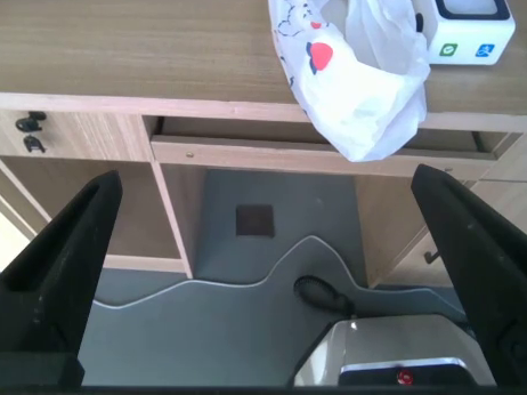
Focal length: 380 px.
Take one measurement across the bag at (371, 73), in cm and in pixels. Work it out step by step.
True span ≈ 15.5 cm
Edges: (285, 73), (429, 73)
Span in the image = 429 − 285 = 144 px
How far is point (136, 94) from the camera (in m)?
0.451
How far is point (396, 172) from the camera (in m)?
0.561
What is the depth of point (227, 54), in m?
0.492
